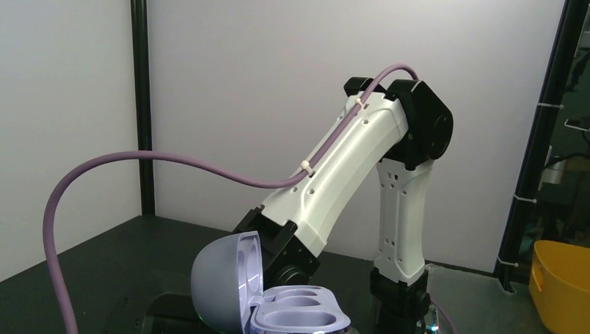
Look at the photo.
Q: Tell me the distance from the viewpoint to the spot at pixel (312, 84). Roughly is fine.
A: 80 centimeters
Q: In this picture, how far from the camera is the spot at pixel (87, 107)? Roughly is fine.
A: 79 centimeters
Q: Checking: how far is the spot at pixel (7, 232) from my camera right now? Roughly is fine.
A: 65 centimeters
Q: From this vantage point, how far off is the spot at pixel (418, 144)? Roughly is fine.
A: 36 centimeters
